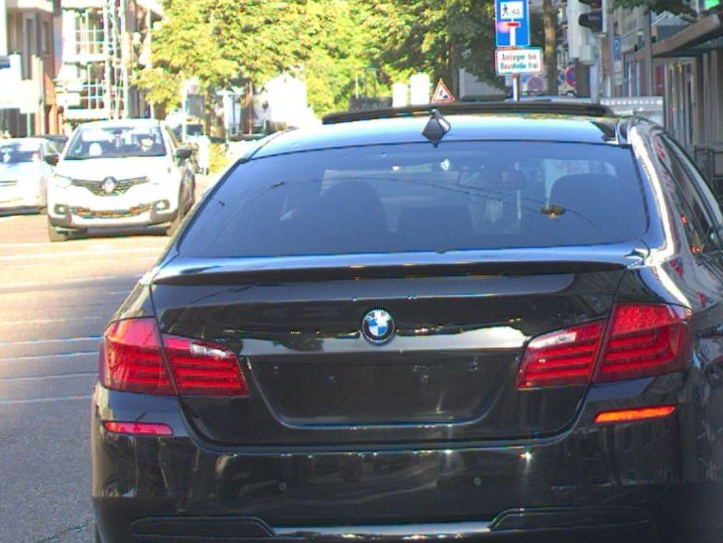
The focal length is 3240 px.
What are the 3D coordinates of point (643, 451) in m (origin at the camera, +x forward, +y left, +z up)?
(8.02, -0.70, -0.44)

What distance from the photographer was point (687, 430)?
317 inches

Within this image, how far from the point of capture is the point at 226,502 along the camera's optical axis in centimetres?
814

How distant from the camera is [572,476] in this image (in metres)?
8.06

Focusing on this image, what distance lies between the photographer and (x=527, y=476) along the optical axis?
797cm

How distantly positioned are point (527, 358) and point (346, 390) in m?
0.48

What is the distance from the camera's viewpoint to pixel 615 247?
323 inches

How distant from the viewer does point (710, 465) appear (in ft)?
26.3

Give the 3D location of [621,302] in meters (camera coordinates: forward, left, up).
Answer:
(8.13, -0.65, -0.08)

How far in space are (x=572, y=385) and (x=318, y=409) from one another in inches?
25.0

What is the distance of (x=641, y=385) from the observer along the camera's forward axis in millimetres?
8041

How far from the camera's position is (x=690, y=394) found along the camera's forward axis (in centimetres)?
810

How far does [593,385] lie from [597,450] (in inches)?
6.6

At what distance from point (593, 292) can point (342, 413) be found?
70 cm

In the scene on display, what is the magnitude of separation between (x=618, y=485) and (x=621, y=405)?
20cm

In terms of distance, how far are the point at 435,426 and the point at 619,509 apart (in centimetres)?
52

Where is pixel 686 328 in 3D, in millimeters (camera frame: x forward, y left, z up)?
(8112, -815, -143)

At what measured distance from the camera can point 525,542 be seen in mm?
7971
